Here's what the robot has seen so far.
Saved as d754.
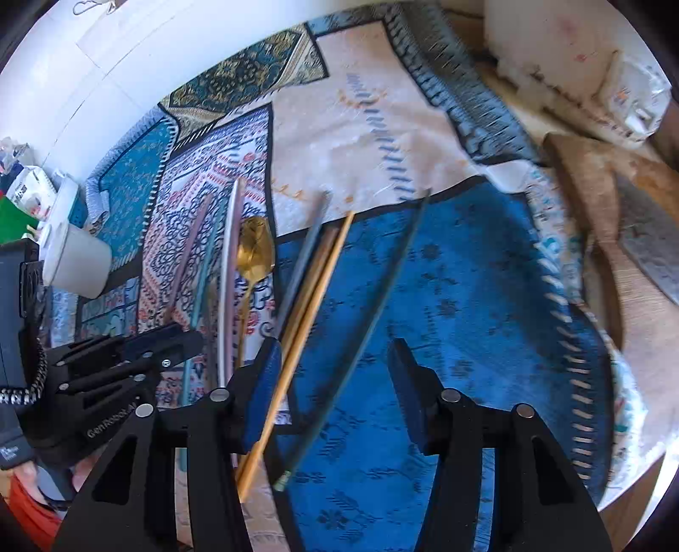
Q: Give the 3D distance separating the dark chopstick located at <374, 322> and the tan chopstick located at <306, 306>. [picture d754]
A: 4.5 cm
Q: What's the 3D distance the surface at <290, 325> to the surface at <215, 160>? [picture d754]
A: 20.8 cm
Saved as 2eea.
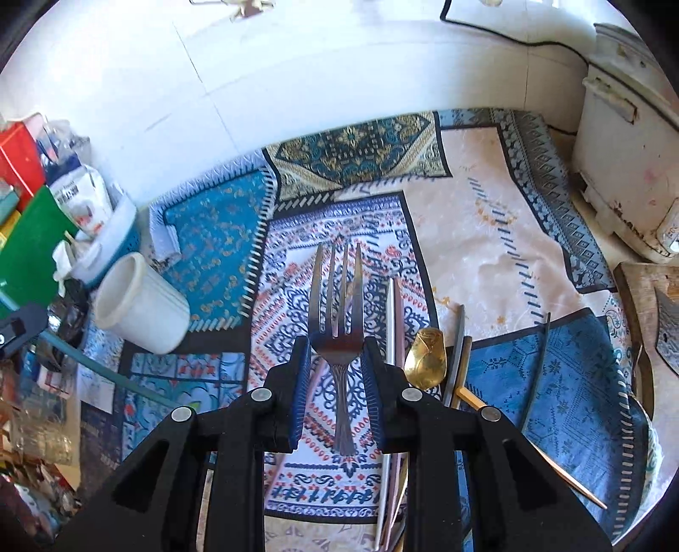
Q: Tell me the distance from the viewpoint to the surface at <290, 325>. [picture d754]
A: 16.8 cm
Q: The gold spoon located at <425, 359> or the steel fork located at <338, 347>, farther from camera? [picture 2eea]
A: the gold spoon
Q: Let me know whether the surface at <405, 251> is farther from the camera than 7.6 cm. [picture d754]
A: yep
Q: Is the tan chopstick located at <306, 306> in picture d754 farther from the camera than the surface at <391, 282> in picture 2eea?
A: nope
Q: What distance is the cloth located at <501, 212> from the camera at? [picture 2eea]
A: 24.6 cm
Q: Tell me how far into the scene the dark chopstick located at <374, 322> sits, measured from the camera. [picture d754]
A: 15.8 cm
